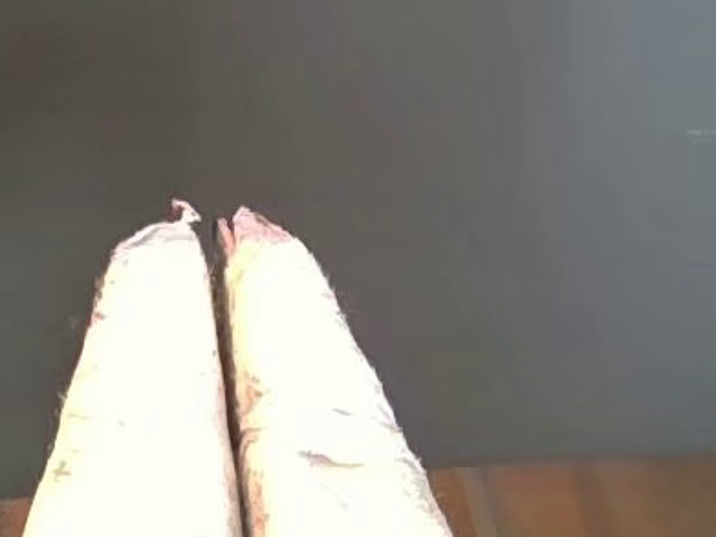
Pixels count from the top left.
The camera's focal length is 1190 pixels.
Out of the point at [268, 103] and the point at [700, 200], the one further from the camera is the point at [700, 200].
In this image, the depth of the point at [295, 171] is roughly 23.4 cm.
The depth of the point at [469, 94] is 23.1 cm.
From the camera's viewpoint, the farther of the point at [449, 275] and the point at [713, 495] is the point at [713, 495].
The estimated distance from the point at [713, 495] to the point at [469, 94] is 88.0 cm.
